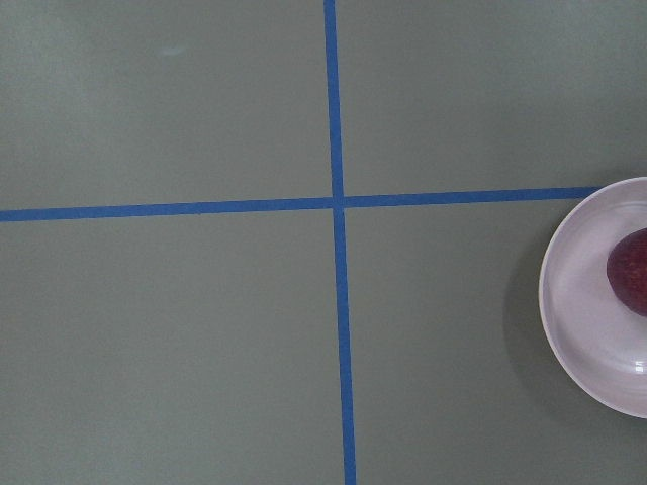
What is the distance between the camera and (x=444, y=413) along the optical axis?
1.338 ft

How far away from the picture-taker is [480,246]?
0.41 m

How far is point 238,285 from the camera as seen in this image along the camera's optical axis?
412 millimetres

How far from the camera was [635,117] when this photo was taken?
0.42 m

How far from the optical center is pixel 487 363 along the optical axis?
16.13 inches

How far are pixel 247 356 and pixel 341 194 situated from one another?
16.4cm

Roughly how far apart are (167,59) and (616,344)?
1.533ft

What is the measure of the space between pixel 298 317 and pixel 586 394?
260 mm

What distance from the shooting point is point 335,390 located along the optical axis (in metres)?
0.41

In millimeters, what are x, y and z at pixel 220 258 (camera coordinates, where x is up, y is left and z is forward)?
(-12, 90, 413)

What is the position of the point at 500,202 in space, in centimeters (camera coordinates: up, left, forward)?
(3.7, -15.7, 41.5)

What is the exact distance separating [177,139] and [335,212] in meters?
0.15

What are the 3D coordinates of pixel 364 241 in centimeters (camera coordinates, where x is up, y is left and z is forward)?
(0.2, -3.6, 41.4)

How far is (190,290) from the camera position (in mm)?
412

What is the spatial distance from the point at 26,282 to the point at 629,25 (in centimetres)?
58.6

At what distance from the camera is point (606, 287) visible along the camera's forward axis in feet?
1.33

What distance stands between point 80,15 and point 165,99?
0.11m

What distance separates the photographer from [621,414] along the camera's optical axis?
407mm
